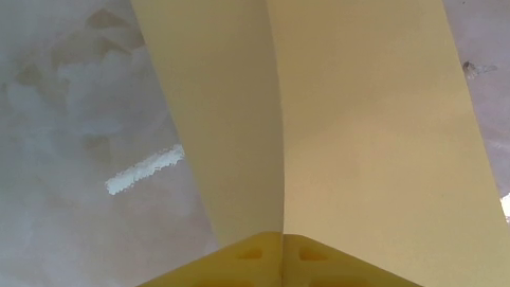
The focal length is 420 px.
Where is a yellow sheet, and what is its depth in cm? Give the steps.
Location: (389, 184)
Edge pixels: (175, 119), (447, 24)
Apparent span = √((447 - 175)² + (119 - 24)²) = 288 px
True span ≈ 10.9 cm
Depth = focal length · true span / apparent span = 420 · 10.9 / 288 = 15.9 cm
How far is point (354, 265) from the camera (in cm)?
7.5
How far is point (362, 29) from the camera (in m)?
0.16
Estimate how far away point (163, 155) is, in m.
0.16
